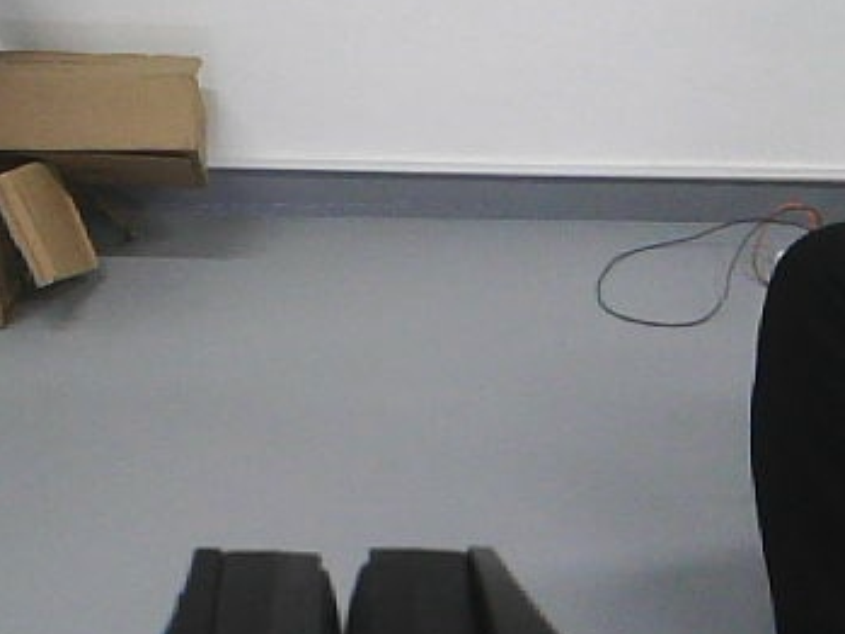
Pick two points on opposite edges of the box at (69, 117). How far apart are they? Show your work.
Actual size ≈ 25.2 cm
Endpoints: (69, 54), (69, 182)
Apparent size = 182 - 54 = 128 px
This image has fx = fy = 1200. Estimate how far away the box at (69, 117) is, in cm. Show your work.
Depth = focal length * actual size / apparent size = 1200 * 25.2 / 128 = 236.2 cm
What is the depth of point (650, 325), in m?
2.159
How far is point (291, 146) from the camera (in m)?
2.522
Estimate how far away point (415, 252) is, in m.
2.425
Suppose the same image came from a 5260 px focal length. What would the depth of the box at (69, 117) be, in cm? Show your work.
Depth = focal length * actual size / apparent size = 5260 * 25.2 / 128 = 1035.6 cm
